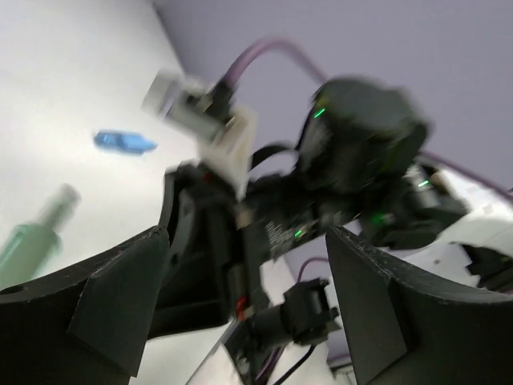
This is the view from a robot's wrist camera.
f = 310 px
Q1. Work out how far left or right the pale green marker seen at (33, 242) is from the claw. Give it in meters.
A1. Left 0.184 meters

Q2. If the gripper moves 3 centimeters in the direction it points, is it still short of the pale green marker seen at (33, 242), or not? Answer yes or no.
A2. Yes

